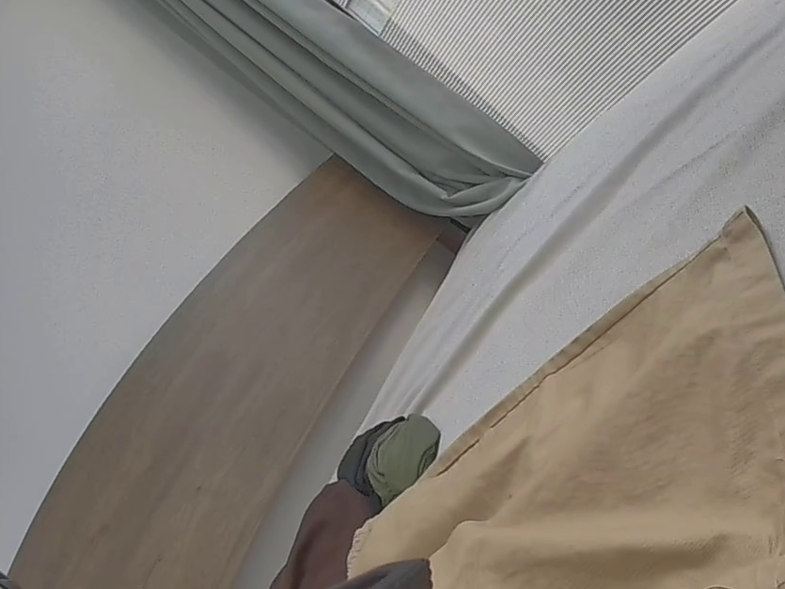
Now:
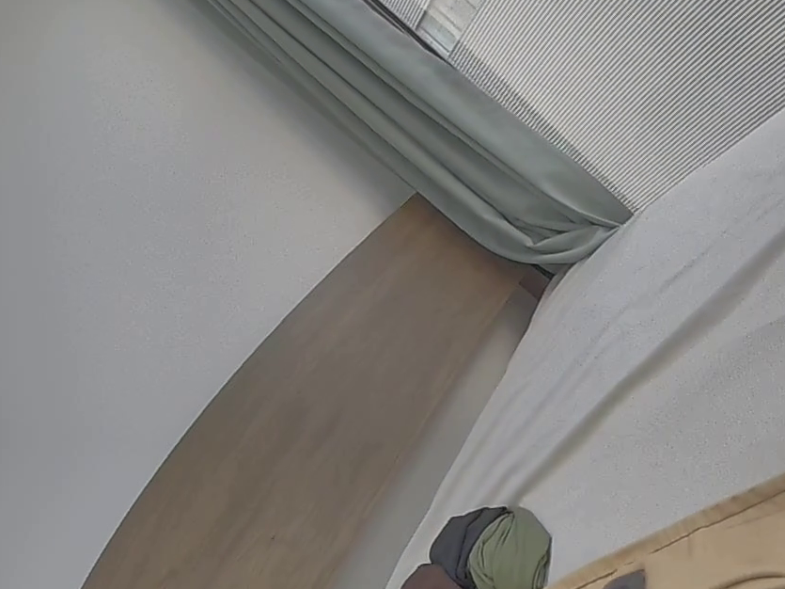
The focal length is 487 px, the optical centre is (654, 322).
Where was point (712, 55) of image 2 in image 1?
[614, 3]
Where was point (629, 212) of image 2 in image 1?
[540, 161]
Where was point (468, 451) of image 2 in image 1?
[385, 392]
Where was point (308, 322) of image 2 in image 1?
[229, 278]
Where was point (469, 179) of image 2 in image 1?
[384, 135]
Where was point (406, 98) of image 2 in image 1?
[321, 59]
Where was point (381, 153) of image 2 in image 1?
[299, 116]
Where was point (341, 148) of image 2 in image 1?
[261, 113]
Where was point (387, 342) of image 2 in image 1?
[307, 296]
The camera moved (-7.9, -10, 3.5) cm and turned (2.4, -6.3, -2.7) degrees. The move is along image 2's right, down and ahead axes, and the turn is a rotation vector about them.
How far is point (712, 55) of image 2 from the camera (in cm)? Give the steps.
Match in image 1: (614, 3)
Lens distortion: too large to triangulate
Depth by eye ≈ 103.8 cm
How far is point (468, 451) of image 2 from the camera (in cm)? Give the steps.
Match in image 1: (385, 392)
Lens distortion: too large to triangulate
Depth by eye ≈ 92.6 cm
